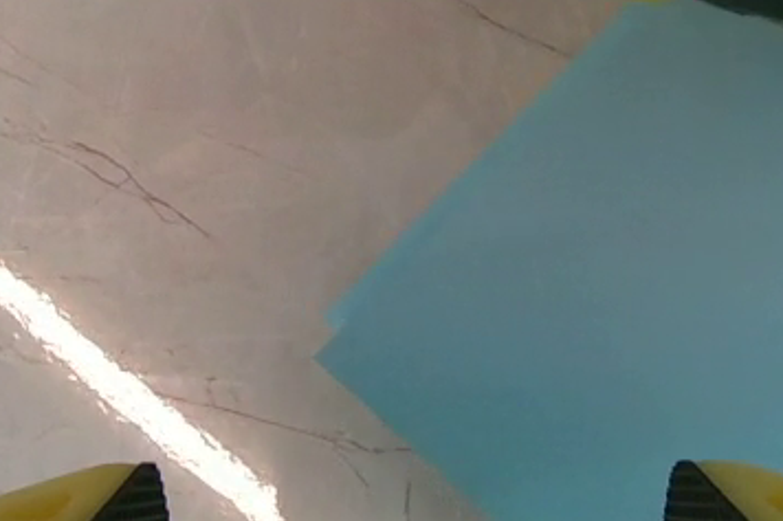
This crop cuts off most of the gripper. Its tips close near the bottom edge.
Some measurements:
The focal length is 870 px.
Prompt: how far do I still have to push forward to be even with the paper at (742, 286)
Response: 2.3in

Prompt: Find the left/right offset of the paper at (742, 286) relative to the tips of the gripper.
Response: right by 2.3in

